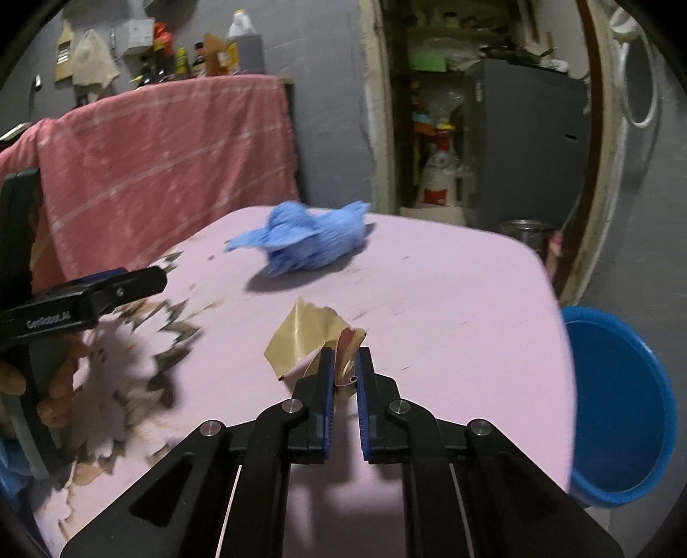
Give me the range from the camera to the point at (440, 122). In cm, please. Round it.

Close to 134 cm.

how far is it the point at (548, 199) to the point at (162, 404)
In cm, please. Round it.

I'd say 129 cm.

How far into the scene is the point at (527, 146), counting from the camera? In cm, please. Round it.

73 cm or so.

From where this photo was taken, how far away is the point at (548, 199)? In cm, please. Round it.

Looks like 82 cm.

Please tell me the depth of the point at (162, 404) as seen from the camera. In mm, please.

It's roughly 132 mm from the lens.

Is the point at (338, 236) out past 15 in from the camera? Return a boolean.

false

